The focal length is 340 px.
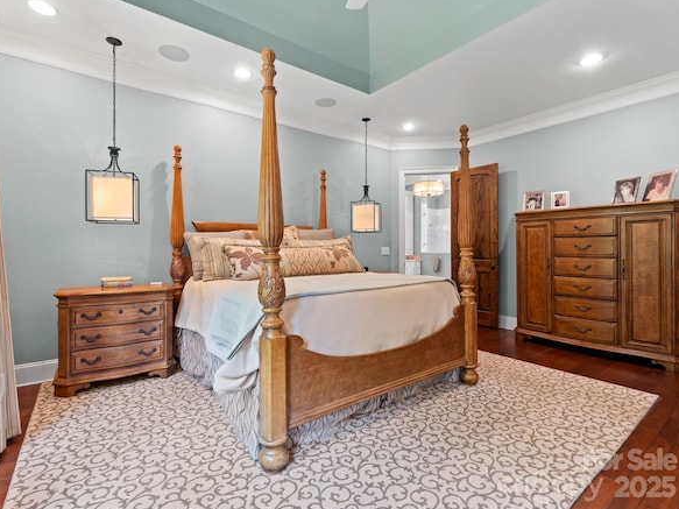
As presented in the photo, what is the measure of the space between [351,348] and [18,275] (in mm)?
2662

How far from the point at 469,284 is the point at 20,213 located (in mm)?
3533

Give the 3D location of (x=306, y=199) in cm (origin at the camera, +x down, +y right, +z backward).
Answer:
(-69, -42, -424)

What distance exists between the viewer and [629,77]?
3.31 metres

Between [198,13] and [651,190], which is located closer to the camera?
[198,13]

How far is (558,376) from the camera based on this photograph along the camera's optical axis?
111 inches

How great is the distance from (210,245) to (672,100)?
4568mm

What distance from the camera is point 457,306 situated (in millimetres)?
2577

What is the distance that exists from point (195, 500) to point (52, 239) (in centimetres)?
244

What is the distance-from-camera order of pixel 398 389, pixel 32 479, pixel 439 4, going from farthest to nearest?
pixel 439 4 → pixel 398 389 → pixel 32 479

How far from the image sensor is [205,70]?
3102mm

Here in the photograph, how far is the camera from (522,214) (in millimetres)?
3924

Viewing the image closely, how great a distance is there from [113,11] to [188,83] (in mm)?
973

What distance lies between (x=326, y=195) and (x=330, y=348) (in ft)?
9.56

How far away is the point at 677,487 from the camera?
1.51m

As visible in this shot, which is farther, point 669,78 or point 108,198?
point 669,78

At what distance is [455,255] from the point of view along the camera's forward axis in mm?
4958

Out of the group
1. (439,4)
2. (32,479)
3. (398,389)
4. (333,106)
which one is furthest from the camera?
(333,106)

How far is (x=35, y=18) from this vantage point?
93.3 inches

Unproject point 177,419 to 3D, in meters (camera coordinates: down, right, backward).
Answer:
(1.02, -1.00, -2.04)

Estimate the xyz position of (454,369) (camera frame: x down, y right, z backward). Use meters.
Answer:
(0.90, 0.89, -2.64)

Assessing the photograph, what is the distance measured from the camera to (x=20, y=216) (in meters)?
2.55

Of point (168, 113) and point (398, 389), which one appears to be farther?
point (168, 113)
